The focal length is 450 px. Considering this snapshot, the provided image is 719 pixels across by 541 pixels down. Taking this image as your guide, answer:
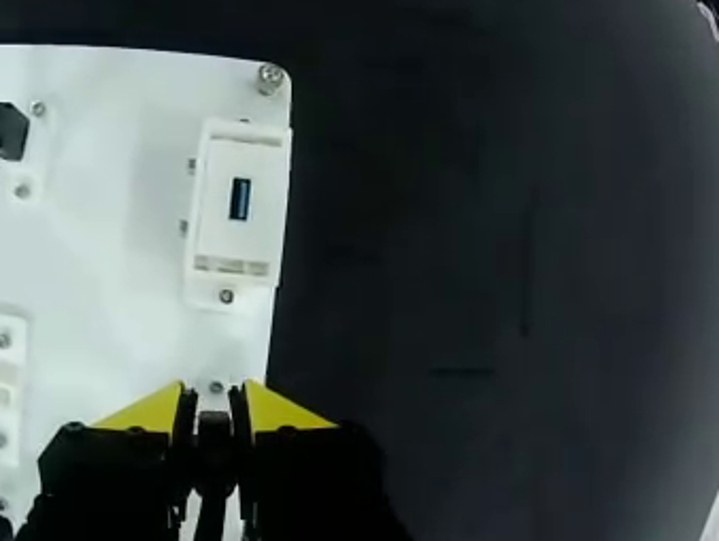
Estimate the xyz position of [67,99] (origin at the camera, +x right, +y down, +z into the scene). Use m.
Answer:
(-0.101, -0.061, 0.127)

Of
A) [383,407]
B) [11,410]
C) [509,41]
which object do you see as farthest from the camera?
[509,41]

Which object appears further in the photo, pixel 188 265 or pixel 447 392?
pixel 447 392

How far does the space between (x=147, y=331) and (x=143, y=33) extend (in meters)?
0.114

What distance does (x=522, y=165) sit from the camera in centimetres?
19.9

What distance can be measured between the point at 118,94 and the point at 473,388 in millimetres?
183

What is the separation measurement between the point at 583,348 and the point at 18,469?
256mm

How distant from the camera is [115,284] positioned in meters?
0.131

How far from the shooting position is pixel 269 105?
5.90 inches

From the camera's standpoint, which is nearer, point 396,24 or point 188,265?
point 188,265

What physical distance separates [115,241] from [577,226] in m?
0.208

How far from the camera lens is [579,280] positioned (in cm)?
21.0

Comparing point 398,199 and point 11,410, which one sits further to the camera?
point 398,199

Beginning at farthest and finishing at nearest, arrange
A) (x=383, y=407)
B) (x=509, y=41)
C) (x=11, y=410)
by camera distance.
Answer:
1. (x=509, y=41)
2. (x=383, y=407)
3. (x=11, y=410)

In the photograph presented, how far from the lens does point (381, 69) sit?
17.6cm

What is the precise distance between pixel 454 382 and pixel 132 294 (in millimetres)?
130

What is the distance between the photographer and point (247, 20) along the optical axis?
0.514 ft

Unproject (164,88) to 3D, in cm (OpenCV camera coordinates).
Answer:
(-6.6, -6.4, 13.8)

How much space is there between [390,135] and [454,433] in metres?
0.127

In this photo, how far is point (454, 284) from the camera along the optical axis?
18.4 cm

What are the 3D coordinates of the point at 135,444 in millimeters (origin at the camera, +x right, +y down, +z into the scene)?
(-45, 39, 83)

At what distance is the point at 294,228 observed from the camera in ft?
0.529

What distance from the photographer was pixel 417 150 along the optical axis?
180 mm
